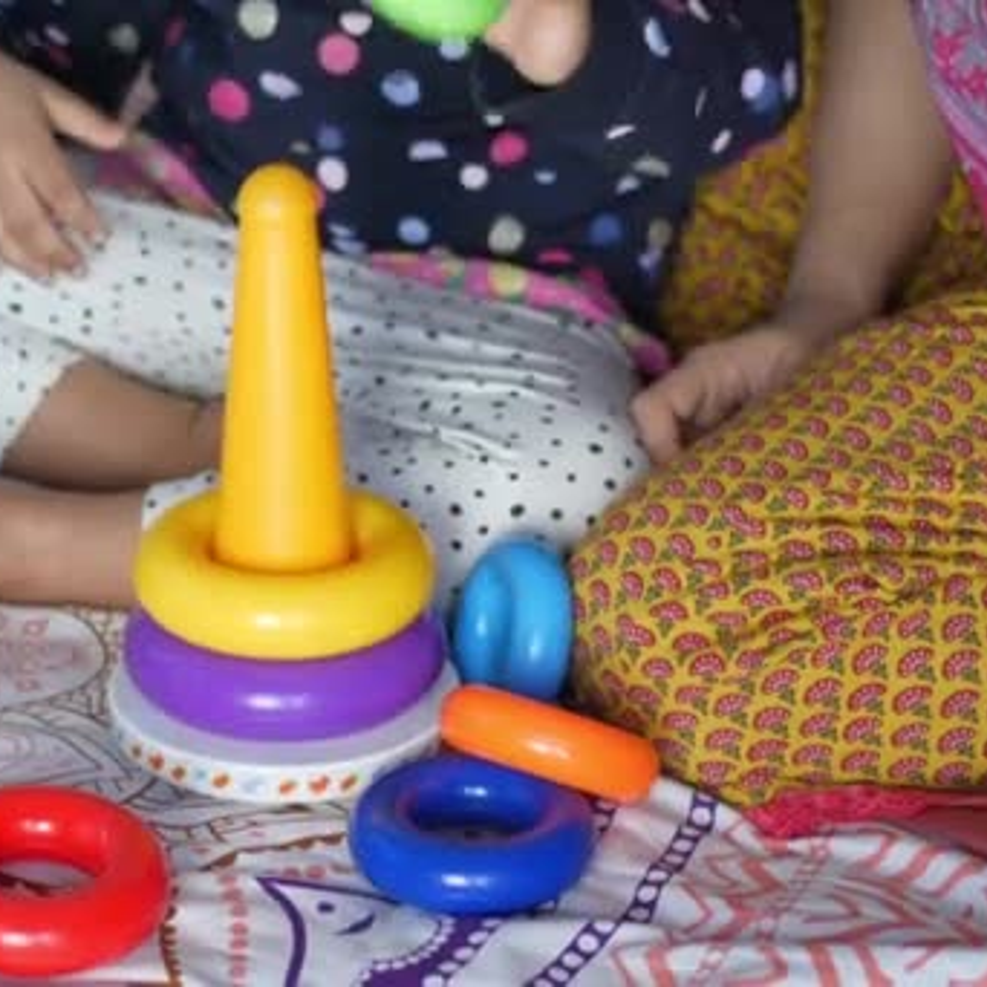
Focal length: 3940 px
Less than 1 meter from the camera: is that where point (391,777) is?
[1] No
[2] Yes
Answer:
[1] No
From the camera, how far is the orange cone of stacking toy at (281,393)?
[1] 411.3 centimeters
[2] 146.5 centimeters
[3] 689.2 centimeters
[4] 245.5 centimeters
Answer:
[2] 146.5 centimeters
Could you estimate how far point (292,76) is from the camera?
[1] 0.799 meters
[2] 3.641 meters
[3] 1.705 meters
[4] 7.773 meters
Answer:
[3] 1.705 meters
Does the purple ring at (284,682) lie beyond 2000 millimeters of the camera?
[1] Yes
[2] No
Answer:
[2] No
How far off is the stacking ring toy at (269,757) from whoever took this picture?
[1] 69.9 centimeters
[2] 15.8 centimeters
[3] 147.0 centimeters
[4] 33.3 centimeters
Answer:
[3] 147.0 centimeters
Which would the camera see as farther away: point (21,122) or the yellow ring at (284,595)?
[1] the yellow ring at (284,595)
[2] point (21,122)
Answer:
[2] point (21,122)
